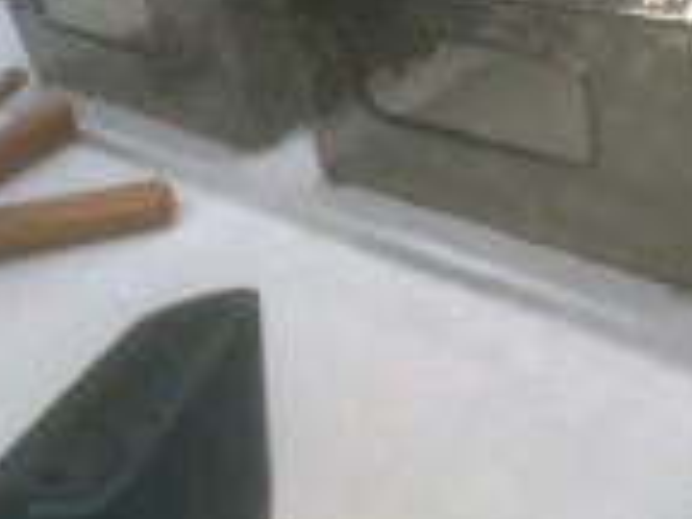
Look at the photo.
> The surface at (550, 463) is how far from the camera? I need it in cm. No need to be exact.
23 centimetres
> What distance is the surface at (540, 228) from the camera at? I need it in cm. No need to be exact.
29 centimetres
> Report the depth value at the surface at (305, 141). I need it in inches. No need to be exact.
15 inches
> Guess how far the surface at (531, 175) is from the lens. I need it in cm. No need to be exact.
28 centimetres
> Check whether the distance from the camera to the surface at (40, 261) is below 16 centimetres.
No
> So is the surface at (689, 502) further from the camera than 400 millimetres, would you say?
No
